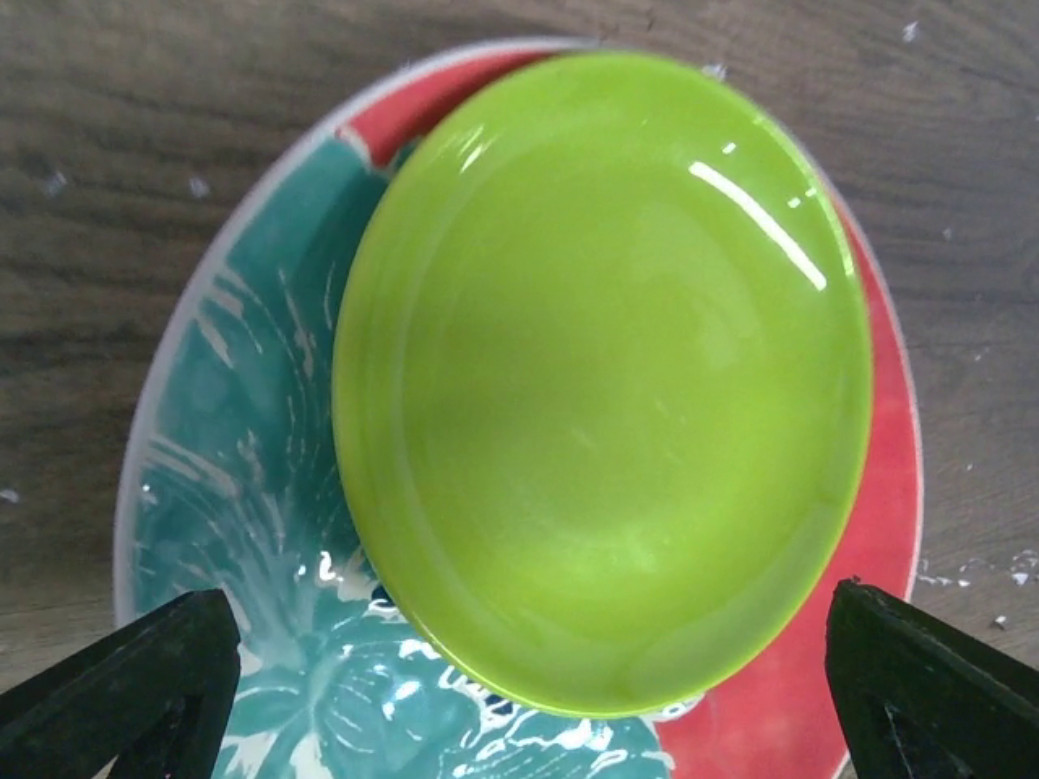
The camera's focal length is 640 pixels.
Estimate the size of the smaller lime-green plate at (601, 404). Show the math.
Real span ≈ 14.5 cm
Edge pixels: (601, 54), (601, 714)
Span in the image = 714 − 54 = 660 px
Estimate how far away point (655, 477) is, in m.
0.167
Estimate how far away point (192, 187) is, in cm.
13.8
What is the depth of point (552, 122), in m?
0.137
